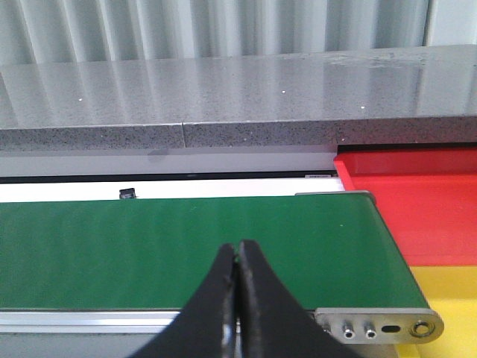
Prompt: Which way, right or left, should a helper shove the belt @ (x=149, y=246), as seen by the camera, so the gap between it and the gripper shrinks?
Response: right

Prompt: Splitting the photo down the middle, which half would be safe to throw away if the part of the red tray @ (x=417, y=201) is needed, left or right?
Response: left

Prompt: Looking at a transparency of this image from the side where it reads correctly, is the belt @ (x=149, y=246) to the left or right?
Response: left

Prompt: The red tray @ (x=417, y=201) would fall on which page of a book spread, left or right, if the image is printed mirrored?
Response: left

